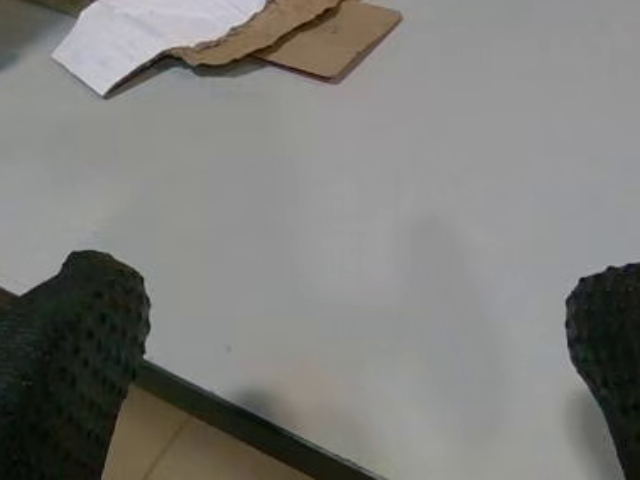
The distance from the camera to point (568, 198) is 184 mm.
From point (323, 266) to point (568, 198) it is 69 mm.
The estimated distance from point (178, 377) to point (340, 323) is 39 mm.
